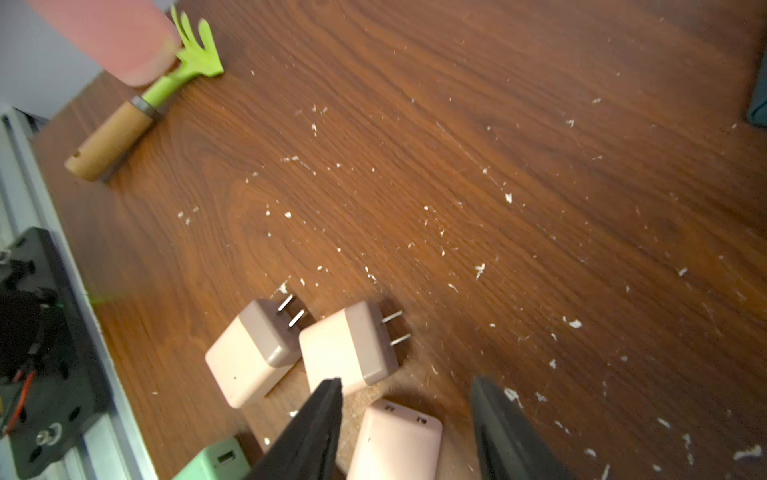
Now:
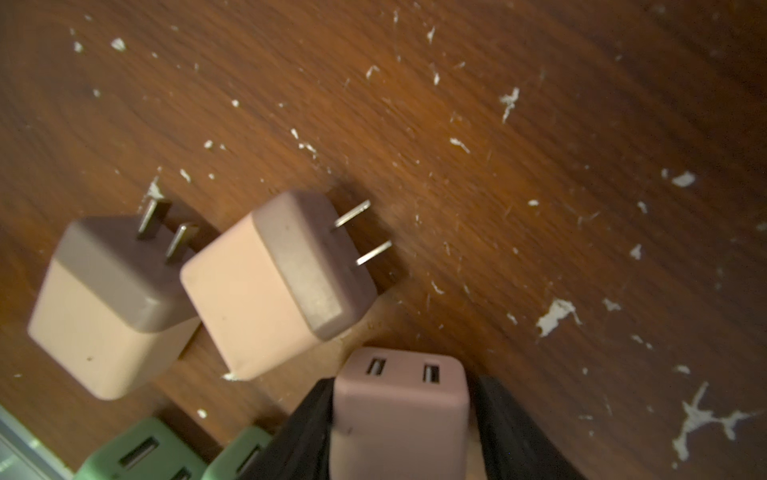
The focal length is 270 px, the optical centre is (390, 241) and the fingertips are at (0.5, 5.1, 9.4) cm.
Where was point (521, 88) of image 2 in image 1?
[486, 263]
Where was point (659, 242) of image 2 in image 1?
[565, 359]
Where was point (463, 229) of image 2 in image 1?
[452, 334]
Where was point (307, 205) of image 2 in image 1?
[371, 308]
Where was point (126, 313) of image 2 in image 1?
[265, 353]
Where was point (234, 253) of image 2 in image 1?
[331, 328]
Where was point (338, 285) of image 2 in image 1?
[381, 355]
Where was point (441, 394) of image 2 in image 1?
[426, 430]
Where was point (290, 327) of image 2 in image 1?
[352, 374]
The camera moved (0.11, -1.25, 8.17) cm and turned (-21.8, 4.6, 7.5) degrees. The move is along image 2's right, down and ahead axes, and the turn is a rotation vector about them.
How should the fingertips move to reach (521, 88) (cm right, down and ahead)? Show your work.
In image 1: (486, 263)
Lens distortion: small
Without the rotation = (486, 263) rotated by (21.8, -4.6, -7.5) degrees = (461, 147)
Shift in x = 461 − 521 = -60 px
Pixels from centre = 461 − 390 = 71 px
Depth = (focal length × move right − pixels from centre × move ahead) / shift = (270 × 0.11 − 71 × 8.17) / (-60) = (29.7 − 580.07) / (-60) = -550.37 / (-60) = 9.2 cm
Right of the camera ≈ 4.4 cm
Down from the camera ≈ -4.9 cm
From the fingertips = (right, down, depth) − fingertips = (4.4, -4.9, 9.2) − (0.5, 5.1, 9.4) = (3.9, -10.0, -0.2) cm
Between the fingers? no
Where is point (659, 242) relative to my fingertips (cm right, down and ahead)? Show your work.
In image 1: (565, 359)
Lens distortion: small
Without the rotation = (565, 359) rotated by (21.8, -4.6, -7.5) degrees = (531, 228)
Shift in x = 531 − 659 = -128 px
Pixels from centre = 531 − 390 = 141 px
Depth = (focal length × move right − pixels from centre × move ahead) / shift = (270 × 0.11 − 141 × 8.17) / (-128) = (29.7 − 1151.97) / (-128) = -1122.27 / (-128) = 8.8 cm
Right of the camera = (x − centre x) × depth / focal length = (659 − 390) × 8.8 / 270 = 8.8 cm
Down from the camera = (y − centre y) × depth / focal length = (242 − 241) × 8.8 / 270 = 0.0 cm
From the fingertips = (right, down, depth) − fingertips = (8.8, 0.0, 8.8) − (0.5, 5.1, 9.4) = (8.3, -5.1, -0.6) cm
Between the fingers? no
